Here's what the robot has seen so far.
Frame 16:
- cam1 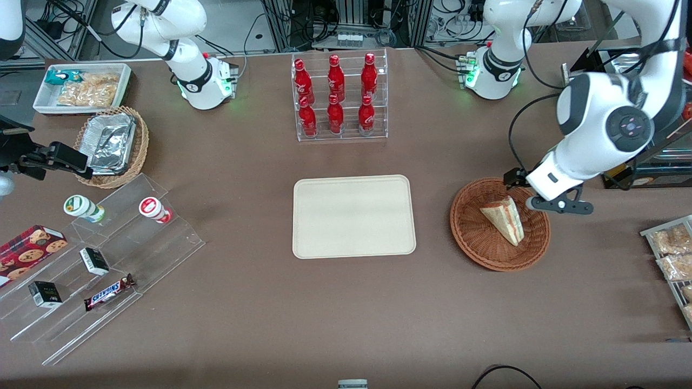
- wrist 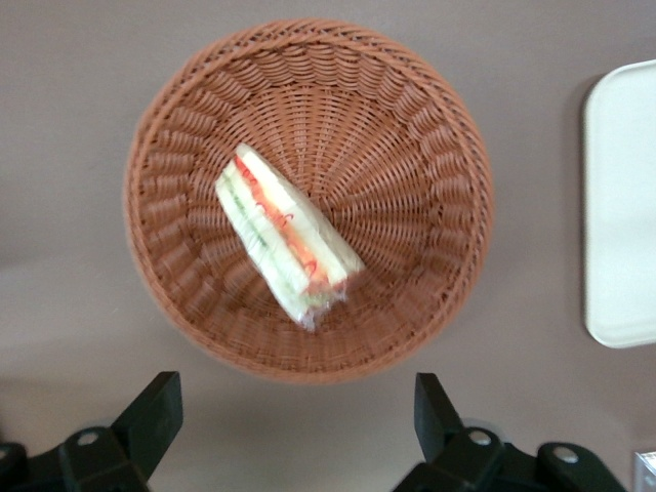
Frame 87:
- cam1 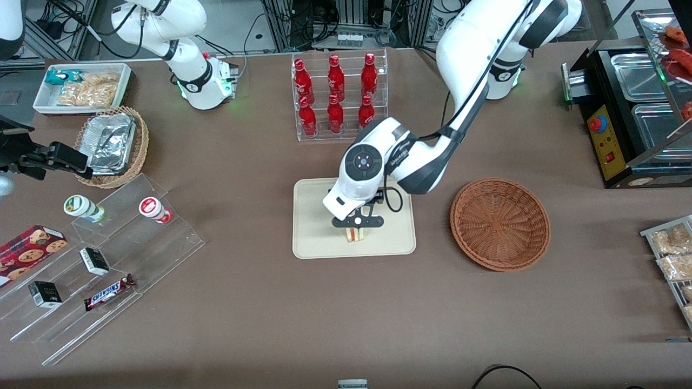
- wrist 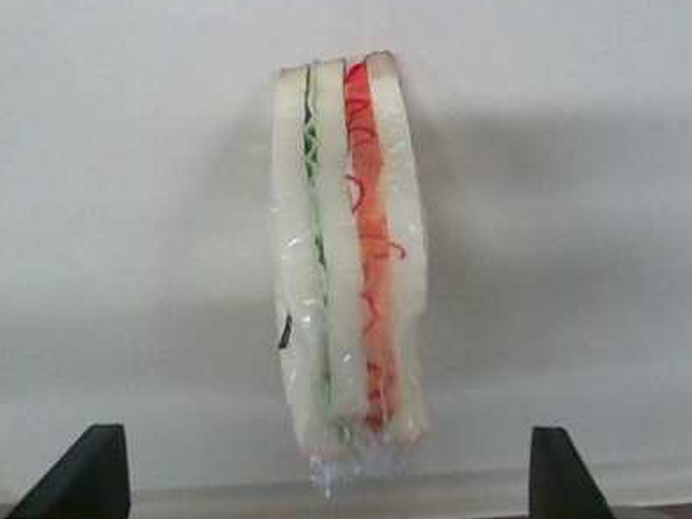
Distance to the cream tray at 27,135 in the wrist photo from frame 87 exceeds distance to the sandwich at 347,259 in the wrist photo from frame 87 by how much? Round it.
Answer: 5 cm
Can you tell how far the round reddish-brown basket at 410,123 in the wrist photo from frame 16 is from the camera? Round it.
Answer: 33 cm
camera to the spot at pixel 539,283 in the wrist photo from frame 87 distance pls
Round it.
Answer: 30 cm
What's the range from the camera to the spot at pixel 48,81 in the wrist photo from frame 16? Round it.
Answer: 34 cm
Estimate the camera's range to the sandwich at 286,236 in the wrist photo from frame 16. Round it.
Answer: 28 cm
